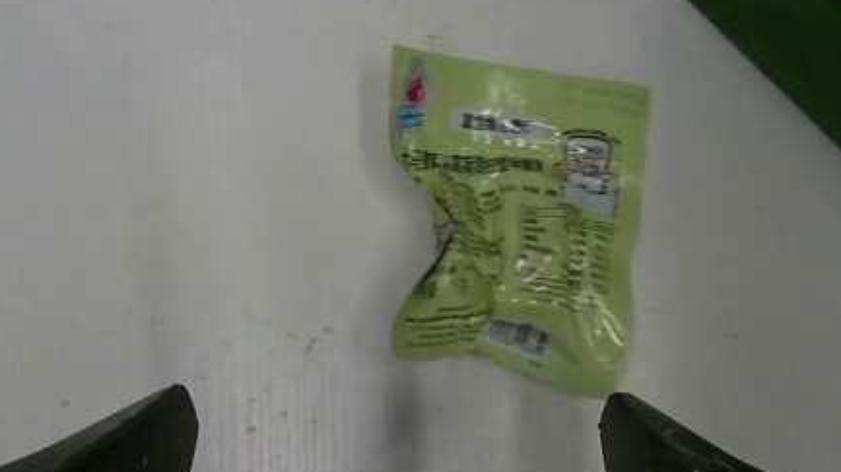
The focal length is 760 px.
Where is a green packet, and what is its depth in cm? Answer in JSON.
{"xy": [525, 158], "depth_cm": 24.8}
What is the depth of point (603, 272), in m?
0.24
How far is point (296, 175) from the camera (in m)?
0.26
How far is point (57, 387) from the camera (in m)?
0.26
